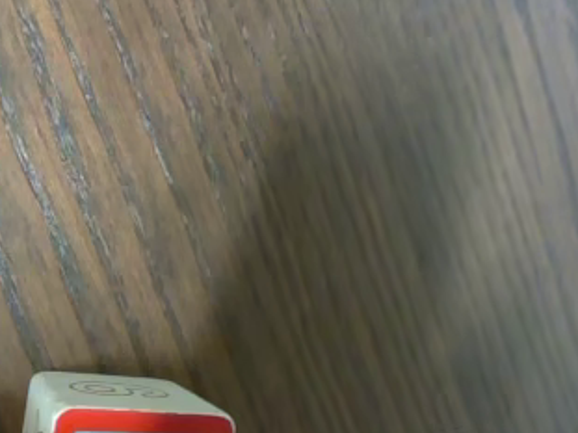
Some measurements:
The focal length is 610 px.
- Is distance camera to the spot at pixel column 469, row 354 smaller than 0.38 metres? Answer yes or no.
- Yes.
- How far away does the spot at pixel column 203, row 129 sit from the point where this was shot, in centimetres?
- It's roughly 12.9 centimetres from the lens.
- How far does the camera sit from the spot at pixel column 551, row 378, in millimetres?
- Its depth is about 179 millimetres.
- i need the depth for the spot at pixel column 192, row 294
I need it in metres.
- Its depth is about 0.126 metres.
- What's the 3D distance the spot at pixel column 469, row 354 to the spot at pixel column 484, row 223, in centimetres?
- ~3.4 centimetres
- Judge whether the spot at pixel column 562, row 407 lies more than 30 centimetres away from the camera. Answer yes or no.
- No.
